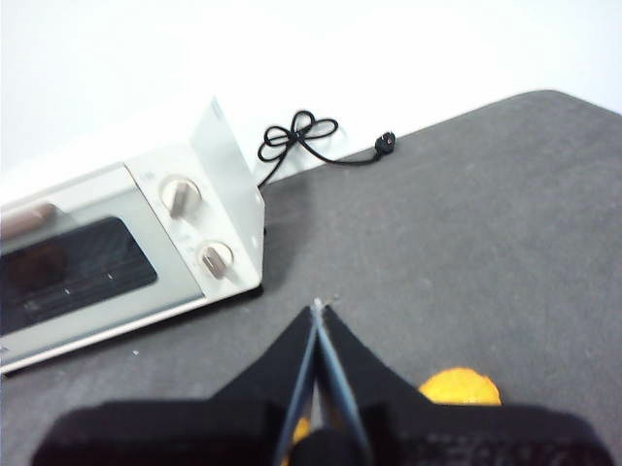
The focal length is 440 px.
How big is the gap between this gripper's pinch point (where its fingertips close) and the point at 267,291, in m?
0.386

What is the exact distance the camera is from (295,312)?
46.4 centimetres

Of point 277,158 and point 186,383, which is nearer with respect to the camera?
point 186,383

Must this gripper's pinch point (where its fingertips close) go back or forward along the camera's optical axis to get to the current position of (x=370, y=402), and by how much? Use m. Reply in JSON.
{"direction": "back", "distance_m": 0.056}

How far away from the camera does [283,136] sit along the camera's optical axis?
29.61 inches

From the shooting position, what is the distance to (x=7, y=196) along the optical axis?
427 mm

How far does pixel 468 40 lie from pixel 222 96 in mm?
421

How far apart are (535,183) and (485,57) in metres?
0.326

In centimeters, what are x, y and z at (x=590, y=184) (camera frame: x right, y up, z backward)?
(30.1, 5.2, -48.9)

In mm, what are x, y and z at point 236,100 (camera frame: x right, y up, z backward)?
(-139, 222, -741)

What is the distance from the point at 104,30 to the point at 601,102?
0.857 meters

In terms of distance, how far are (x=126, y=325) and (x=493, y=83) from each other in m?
0.690

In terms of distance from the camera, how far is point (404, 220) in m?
0.549

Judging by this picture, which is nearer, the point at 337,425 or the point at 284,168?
the point at 337,425

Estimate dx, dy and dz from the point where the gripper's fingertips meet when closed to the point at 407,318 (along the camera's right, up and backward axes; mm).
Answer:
(82, -55, -271)

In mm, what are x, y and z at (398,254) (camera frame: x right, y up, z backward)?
(90, -26, -493)

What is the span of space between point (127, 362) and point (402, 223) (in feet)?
1.163

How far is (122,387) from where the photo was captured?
451 mm

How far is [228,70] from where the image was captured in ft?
2.356

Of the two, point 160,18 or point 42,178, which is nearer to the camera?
point 42,178

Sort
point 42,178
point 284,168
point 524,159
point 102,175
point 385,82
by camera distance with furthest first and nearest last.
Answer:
1. point 284,168
2. point 385,82
3. point 524,159
4. point 42,178
5. point 102,175

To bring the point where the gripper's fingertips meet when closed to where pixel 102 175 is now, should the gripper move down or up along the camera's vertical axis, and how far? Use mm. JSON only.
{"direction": "up", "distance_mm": 78}

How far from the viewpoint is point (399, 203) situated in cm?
58.9

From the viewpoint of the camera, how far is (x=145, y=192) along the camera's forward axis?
1.364 feet

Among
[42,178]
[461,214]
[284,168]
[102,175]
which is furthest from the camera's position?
[284,168]

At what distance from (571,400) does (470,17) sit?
0.628m

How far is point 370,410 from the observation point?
0.068 m
